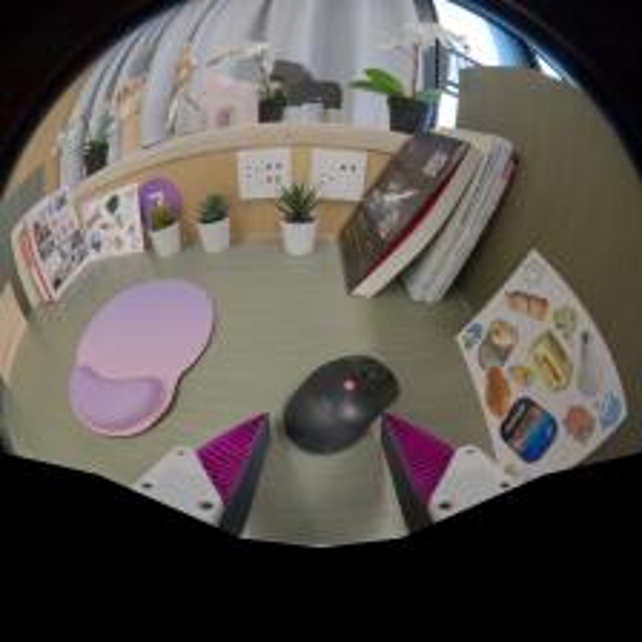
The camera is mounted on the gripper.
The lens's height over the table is 8.1 inches.
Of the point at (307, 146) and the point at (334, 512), the point at (307, 146) is higher.
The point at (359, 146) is 6.9 inches above the table.
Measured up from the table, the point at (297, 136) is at 7.4 inches.
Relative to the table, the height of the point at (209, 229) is 1.9 inches.
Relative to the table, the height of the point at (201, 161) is 6.2 inches.
